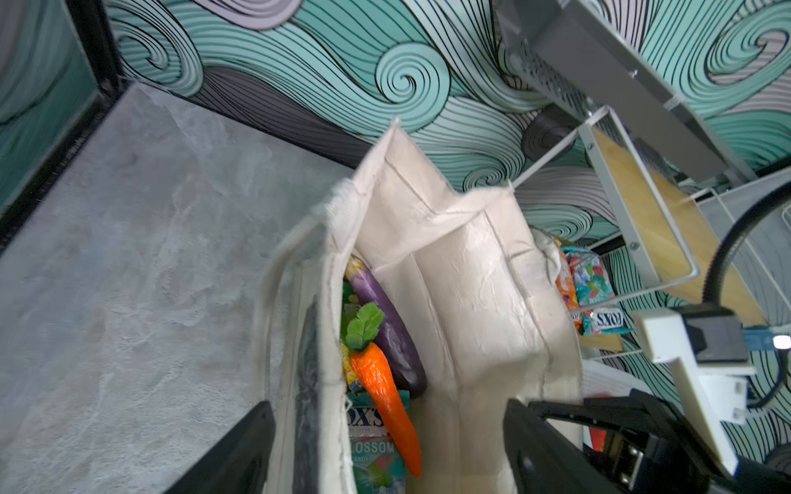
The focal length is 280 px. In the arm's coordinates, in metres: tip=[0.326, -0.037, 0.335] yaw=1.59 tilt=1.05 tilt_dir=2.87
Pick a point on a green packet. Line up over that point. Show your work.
Green packet: pixel (380, 469)
Going straight down, the gripper lands at: (271, 420)
Offset right in the picture ~ 0.110 m
Offset up in the picture ~ -0.045 m
Picture right, in the arm's axes = (cos(yaw), sin(yaw)) = (cos(1.59), sin(1.59)) = (-0.019, 1.000)
Picture up, in the arm's axes = (-sin(yaw), cos(yaw)) = (-1.000, -0.019)
Move = offset right * picture right + offset up * picture up = 0.110 * (-0.019, 1.000) + (-0.045) * (-1.000, -0.019) = (0.043, 0.111) m
New position = tip + move = (0.326, -0.037) + (0.043, 0.111) = (0.369, 0.074) m
Distance to move = sqrt(0.043**2 + 0.111**2) = 0.119 m
Already lined up (within 0.02 m)? 0.119 >= 0.02, so no
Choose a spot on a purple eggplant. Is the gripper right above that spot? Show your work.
Purple eggplant: pixel (394, 340)
Going straight down, the gripper lands at: (271, 420)
Offset right in the picture ~ 0.119 m
Offset up in the picture ~ 0.080 m
Picture right, in the arm's axes = (cos(yaw), sin(yaw)) = (cos(1.59), sin(1.59)) = (-0.019, 1.000)
Picture up, in the arm's axes = (-sin(yaw), cos(yaw)) = (-1.000, -0.019)
Move = offset right * picture right + offset up * picture up = 0.119 * (-0.019, 1.000) + 0.080 * (-1.000, -0.019) = (-0.082, 0.117) m
New position = tip + move = (0.326, -0.037) + (-0.082, 0.117) = (0.244, 0.080) m
Distance to move = sqrt((-0.082)**2 + 0.117**2) = 0.143 m
Lined up (within 0.02 m)? 0.143 >= 0.02, so no
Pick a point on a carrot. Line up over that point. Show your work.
Carrot: pixel (369, 362)
Going straight down, the gripper lands at: (271, 420)
Offset right in the picture ~ 0.082 m
Offset up in the picture ~ 0.051 m
Picture right, in the arm's axes = (cos(yaw), sin(yaw)) = (cos(1.59), sin(1.59)) = (-0.019, 1.000)
Picture up, in the arm's axes = (-sin(yaw), cos(yaw)) = (-1.000, -0.019)
Move = offset right * picture right + offset up * picture up = 0.082 * (-0.019, 1.000) + 0.051 * (-1.000, -0.019) = (-0.053, 0.081) m
New position = tip + move = (0.326, -0.037) + (-0.053, 0.081) = (0.273, 0.044) m
Distance to move = sqrt((-0.053)**2 + 0.081**2) = 0.097 m
Already lined up (within 0.02 m)? 0.097 >= 0.02, so no
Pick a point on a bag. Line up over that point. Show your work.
Bag: pixel (451, 256)
Going straight down, the gripper lands at: (271, 420)
Offset right in the picture ~ 0.138 m
Offset up in the picture ~ 0.146 m
Picture right, in the arm's axes = (cos(yaw), sin(yaw)) = (cos(1.59), sin(1.59)) = (-0.019, 1.000)
Picture up, in the arm's axes = (-sin(yaw), cos(yaw)) = (-1.000, -0.019)
Move = offset right * picture right + offset up * picture up = 0.138 * (-0.019, 1.000) + 0.146 * (-1.000, -0.019) = (-0.149, 0.135) m
New position = tip + move = (0.326, -0.037) + (-0.149, 0.135) = (0.177, 0.098) m
Distance to move = sqrt((-0.149)**2 + 0.135**2) = 0.201 m
Already lined up (within 0.02 m)? 0.201 >= 0.02, so no
